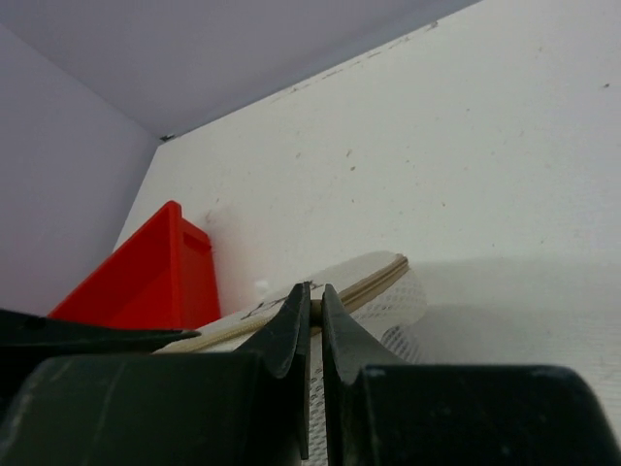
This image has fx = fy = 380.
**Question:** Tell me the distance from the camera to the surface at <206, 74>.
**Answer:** Depth: 700 mm.

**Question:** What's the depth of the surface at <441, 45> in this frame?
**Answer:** The camera is 461 mm from the surface at <441, 45>.

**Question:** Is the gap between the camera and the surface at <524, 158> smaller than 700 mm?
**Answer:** Yes.

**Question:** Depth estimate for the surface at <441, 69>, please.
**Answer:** It's about 443 mm away.

